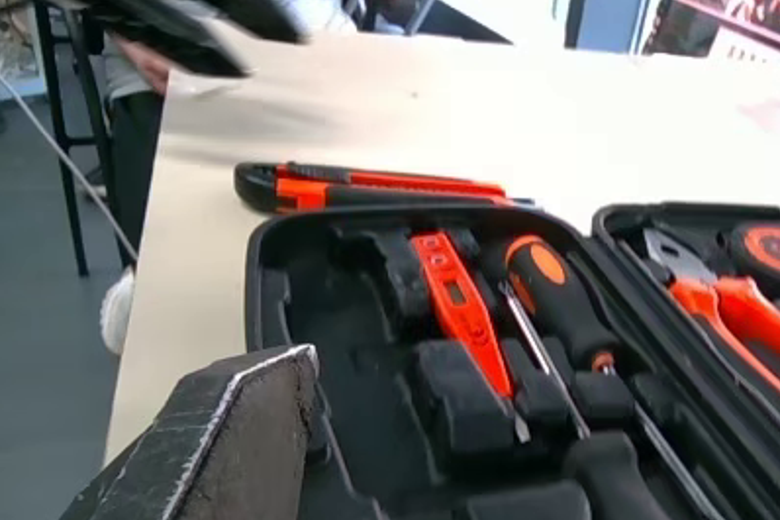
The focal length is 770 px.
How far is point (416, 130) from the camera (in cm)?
47.6
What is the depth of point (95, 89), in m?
1.266
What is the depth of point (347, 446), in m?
0.235
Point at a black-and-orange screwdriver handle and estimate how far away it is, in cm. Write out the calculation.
Pixel: (545, 283)
Edges: (537, 321), (585, 286)
Span in the image = sqrt((585 - 537)^2 + (321 - 286)^2) = 59 px
Physical span ≈ 2.5 cm
Distance from the camera = focal length * physical span / span in the image = 770 * 2.5 / 59 = 32.6 cm
